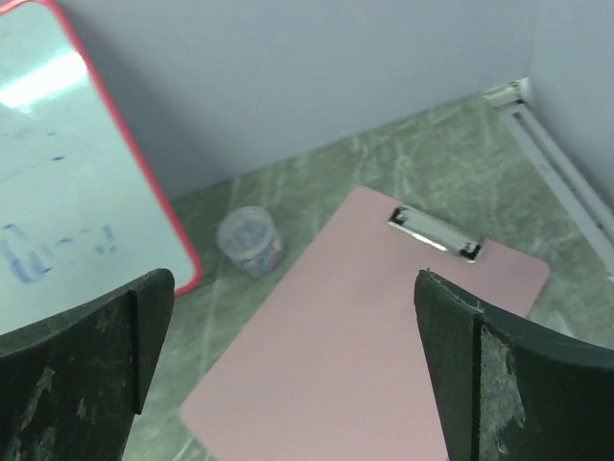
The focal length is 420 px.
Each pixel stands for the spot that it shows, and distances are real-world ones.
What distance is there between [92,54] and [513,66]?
1.526 feet

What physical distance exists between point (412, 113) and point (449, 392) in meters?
0.462

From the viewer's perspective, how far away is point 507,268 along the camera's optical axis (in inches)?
15.08

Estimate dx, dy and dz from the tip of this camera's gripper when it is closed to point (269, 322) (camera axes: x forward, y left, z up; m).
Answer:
(0.276, 0.034, -0.075)

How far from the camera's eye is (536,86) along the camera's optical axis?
1.600 ft

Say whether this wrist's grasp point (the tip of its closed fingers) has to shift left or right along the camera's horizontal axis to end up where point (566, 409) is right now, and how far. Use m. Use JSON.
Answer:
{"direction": "right", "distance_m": 0.044}

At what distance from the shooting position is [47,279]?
1.403 feet

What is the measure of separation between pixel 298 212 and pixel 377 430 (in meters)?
0.247

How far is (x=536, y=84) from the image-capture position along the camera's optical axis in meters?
0.487

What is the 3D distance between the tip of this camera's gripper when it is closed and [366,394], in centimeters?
25.1

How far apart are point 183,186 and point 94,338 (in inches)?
18.82

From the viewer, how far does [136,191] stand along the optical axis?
0.401m

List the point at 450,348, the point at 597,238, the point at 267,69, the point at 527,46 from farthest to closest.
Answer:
the point at 527,46, the point at 267,69, the point at 597,238, the point at 450,348

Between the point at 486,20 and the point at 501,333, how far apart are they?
0.458 meters

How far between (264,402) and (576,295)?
0.955ft

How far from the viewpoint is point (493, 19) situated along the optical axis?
441 millimetres

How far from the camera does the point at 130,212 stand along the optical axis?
40.7 centimetres

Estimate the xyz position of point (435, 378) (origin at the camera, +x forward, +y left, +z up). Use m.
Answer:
(0.127, -0.039, -0.045)

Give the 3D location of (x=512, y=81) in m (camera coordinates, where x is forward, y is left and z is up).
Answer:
(0.509, -0.254, 0.184)

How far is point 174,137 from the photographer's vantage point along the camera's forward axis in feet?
1.613

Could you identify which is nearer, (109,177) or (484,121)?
(109,177)

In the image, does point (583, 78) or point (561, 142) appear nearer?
point (583, 78)

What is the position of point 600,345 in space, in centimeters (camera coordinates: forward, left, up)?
(33.1, -23.6, -9.2)

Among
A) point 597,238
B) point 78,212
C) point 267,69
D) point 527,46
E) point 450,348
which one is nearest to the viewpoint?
point 450,348

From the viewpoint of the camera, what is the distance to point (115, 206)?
405mm

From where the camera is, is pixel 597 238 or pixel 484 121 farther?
pixel 484 121

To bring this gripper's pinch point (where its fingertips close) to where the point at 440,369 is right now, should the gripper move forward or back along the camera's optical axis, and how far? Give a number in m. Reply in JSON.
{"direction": "back", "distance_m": 0.029}
